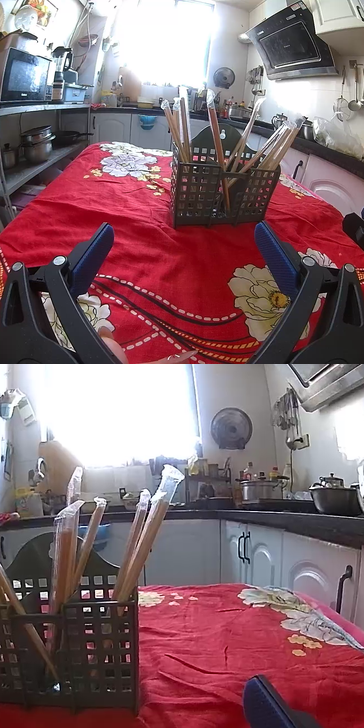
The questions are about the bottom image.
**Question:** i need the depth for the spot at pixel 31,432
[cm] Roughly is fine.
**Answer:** 212 cm

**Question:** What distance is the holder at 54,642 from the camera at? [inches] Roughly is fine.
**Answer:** 10 in

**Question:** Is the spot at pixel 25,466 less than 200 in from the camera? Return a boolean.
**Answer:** True

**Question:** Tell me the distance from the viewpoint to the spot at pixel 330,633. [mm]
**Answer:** 434 mm

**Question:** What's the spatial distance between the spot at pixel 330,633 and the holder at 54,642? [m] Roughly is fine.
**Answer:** 0.37 m

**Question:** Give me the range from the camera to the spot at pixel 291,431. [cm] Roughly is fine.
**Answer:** 196 cm

